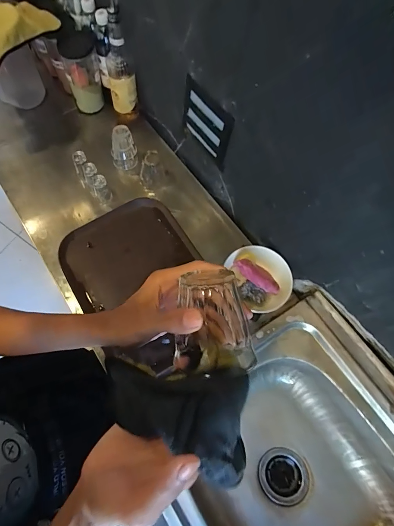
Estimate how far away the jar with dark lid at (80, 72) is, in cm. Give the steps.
Edge pixels: (73, 31), (89, 114)
True size ~ 24.1 cm
Size in pixels = sqrt((89 - 73)**2 + (114 - 31)**2) = 85 px
Focal length ~ 300 px
Distance from the camera = focal length * true size / size in pixels = 300 * 24.1 / 85 = 85.1 cm
